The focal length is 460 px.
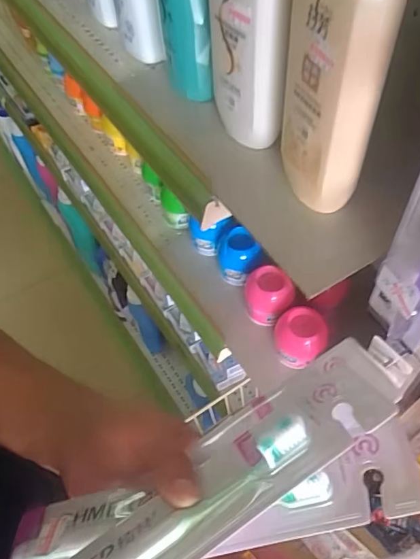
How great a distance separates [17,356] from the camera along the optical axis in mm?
349

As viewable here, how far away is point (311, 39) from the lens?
0.294 m

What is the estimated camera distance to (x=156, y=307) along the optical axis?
0.990 metres

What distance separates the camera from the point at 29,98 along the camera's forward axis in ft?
3.232

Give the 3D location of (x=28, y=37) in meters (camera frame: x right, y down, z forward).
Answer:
(-0.355, -0.478, 1.027)

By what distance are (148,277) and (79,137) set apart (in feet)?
0.966

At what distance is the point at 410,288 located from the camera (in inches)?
10.73

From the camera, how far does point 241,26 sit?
1.149 feet

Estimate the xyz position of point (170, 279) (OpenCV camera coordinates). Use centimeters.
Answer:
(-5.3, 0.5, 70.6)

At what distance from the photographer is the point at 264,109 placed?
0.388m

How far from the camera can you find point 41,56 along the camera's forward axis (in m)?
0.963

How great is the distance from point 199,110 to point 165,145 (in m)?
0.061

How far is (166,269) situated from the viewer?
2.339 feet

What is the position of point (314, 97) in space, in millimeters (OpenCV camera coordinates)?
(72, -118, 314)

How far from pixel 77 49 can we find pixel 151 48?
82 mm

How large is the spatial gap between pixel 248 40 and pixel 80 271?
1368 millimetres
